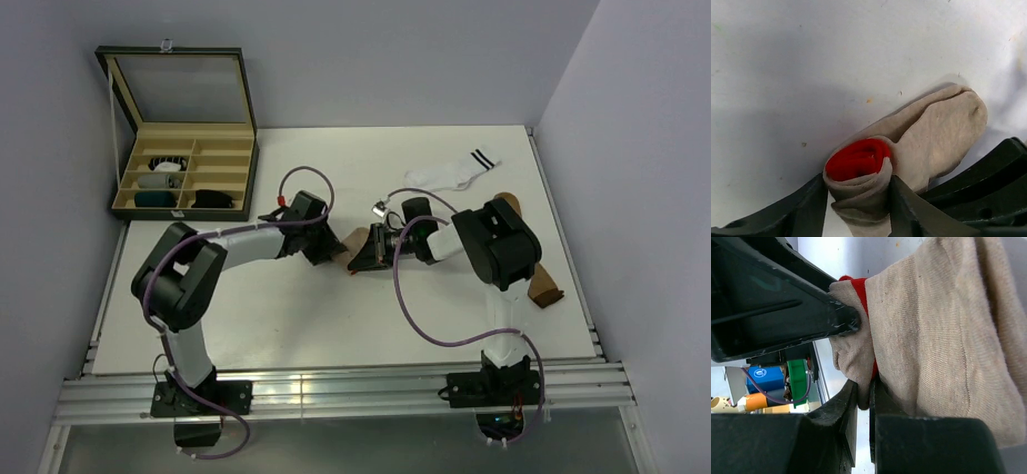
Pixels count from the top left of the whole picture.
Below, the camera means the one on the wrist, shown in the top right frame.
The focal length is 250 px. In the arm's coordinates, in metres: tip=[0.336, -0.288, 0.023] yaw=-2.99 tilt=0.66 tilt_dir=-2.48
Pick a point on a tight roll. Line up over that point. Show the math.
Tight roll: pixel (862, 185)
Going straight down, the gripper lands at: (857, 178)
Gap right in the picture ≈ -0.006 m
Gap up in the picture ≈ 0.008 m (as if seen from straight overhead; perspective puts the point's pixel below the landing spot)
Picture right, in the arm's axes = (cos(yaw), sin(yaw)) = (cos(-2.99), sin(-2.99)) = (-0.989, -0.151)
Picture up, in the arm's axes = (-sin(yaw), cos(yaw)) = (0.151, -0.989)
Move = gap right · picture right + gap up · picture up = -0.006 · (-0.989, -0.151) + 0.008 · (0.151, -0.989) = (0.007, -0.007) m
Goal = tip + move = (0.336, -0.288) + (0.007, -0.007) = (0.343, -0.295) m
Length of the move = √(0.007² + (-0.007)²) = 0.010 m
Lined up to begin with (within 0.02 m)? 0.010 < 0.02, so yes
